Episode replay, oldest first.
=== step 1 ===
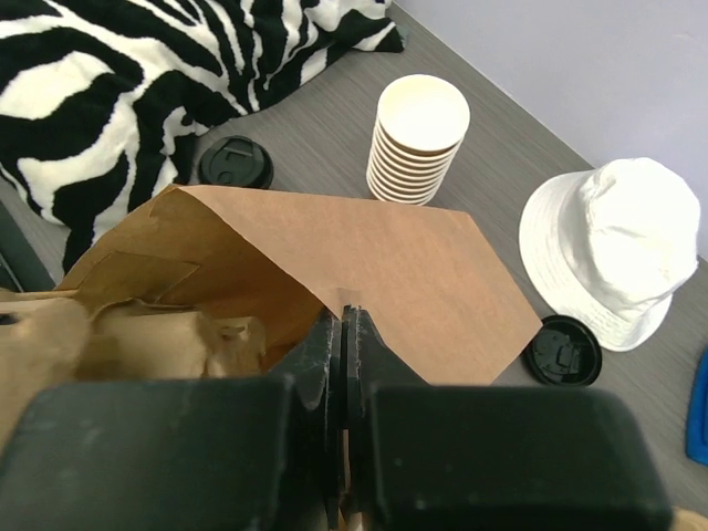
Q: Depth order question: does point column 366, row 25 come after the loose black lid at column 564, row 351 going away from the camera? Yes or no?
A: Yes
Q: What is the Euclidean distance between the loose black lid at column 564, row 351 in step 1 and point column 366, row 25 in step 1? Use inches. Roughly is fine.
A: 22
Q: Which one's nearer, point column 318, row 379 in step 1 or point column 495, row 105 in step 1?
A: point column 318, row 379 in step 1
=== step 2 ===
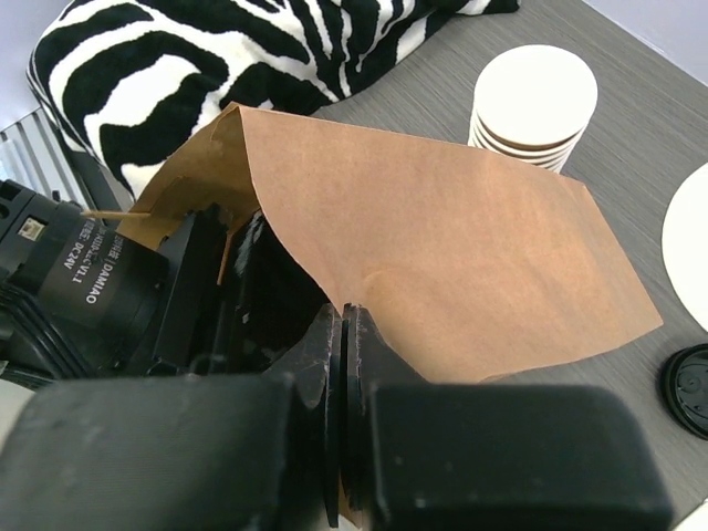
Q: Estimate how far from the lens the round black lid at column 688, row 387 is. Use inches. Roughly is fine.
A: 16
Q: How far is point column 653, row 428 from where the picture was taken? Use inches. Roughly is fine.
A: 17
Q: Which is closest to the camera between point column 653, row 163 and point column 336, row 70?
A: point column 653, row 163
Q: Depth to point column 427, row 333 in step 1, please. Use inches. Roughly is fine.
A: 7
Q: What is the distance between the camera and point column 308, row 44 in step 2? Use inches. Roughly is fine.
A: 20
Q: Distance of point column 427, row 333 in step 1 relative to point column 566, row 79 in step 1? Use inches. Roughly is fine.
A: 23
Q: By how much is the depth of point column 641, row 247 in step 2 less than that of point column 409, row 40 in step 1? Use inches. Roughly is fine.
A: 10
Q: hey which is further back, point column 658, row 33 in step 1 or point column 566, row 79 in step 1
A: point column 566, row 79 in step 1
